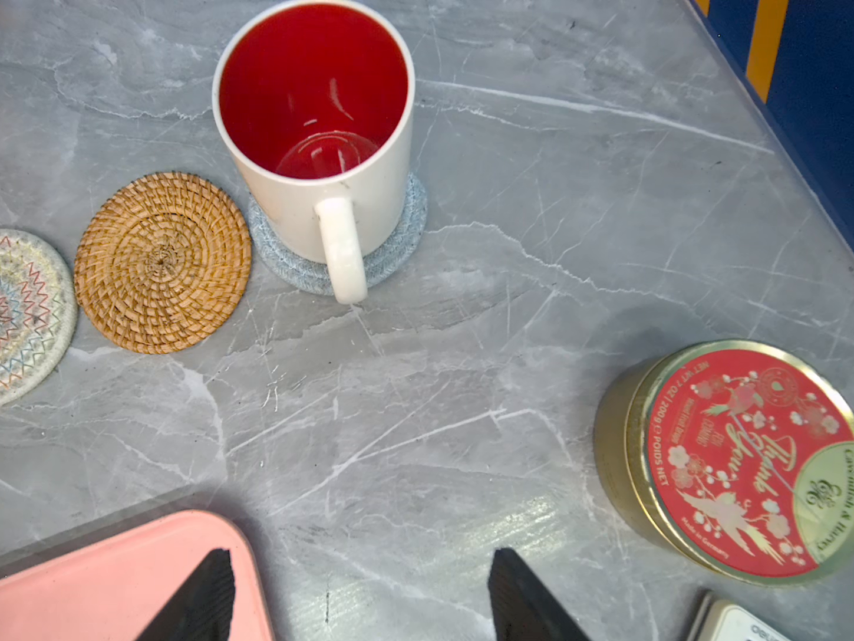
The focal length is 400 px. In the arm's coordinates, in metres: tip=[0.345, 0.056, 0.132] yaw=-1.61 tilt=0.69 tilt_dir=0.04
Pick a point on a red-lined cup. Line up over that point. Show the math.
Red-lined cup: pixel (314, 154)
Where the gripper would land: (378, 495)
Gap right in the image ≈ -0.034 m
Gap up in the image ≈ 0.179 m
Image right, in the arm's axes = (cos(yaw), sin(yaw)) = (cos(-1.61), sin(-1.61)) = (-0.039, -0.999)
Image up, in the arm's axes = (-sin(yaw), cos(yaw)) = (0.999, -0.039)
Move = gap right * image right + gap up * image up = -0.034 * (-0.039, -0.999) + 0.179 * (0.999, -0.039) = (0.180, 0.027) m
Target = tip + move = (0.345, 0.056) + (0.180, 0.027) = (0.525, 0.083) m
Length of the move = sqrt(0.180^2 + 0.027^2) = 0.182 m
Lined up to begin with (within 0.02 m)? 0.182 >= 0.02, so no
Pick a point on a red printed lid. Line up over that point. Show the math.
Red printed lid: pixel (745, 466)
Where the gripper would land: (378, 495)
Gap right in the image ≈ 0.163 m
Gap up in the image ≈ 0.015 m
Image right, in the arm's axes = (cos(yaw), sin(yaw)) = (cos(-1.61), sin(-1.61)) = (-0.039, -0.999)
Image up, in the arm's axes = (-sin(yaw), cos(yaw)) = (0.999, -0.039)
Move = gap right * image right + gap up * image up = 0.163 * (-0.039, -0.999) + 0.015 * (0.999, -0.039) = (0.009, -0.163) m
Target = tip + move = (0.345, 0.056) + (0.009, -0.163) = (0.354, -0.107) m
Length of the move = sqrt(0.009^2 + (-0.163)^2) = 0.163 m
Lined up to begin with (within 0.02 m)? 0.163 >= 0.02, so no
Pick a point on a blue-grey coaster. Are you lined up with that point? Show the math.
Blue-grey coaster: pixel (290, 276)
Where the gripper would land: (378, 495)
Gap right in the image ≈ -0.050 m
Gap up in the image ≈ 0.115 m
Image right, in the arm's axes = (cos(yaw), sin(yaw)) = (cos(-1.61), sin(-1.61)) = (-0.039, -0.999)
Image up, in the arm's axes = (-sin(yaw), cos(yaw)) = (0.999, -0.039)
Move = gap right * image right + gap up * image up = -0.050 * (-0.039, -0.999) + 0.115 * (0.999, -0.039) = (0.117, 0.045) m
Target = tip + move = (0.345, 0.056) + (0.117, 0.045) = (0.462, 0.101) m
Length of the move = sqrt(0.117^2 + 0.045^2) = 0.125 m
Lined up (within 0.02 m)? 0.125 >= 0.02, so no
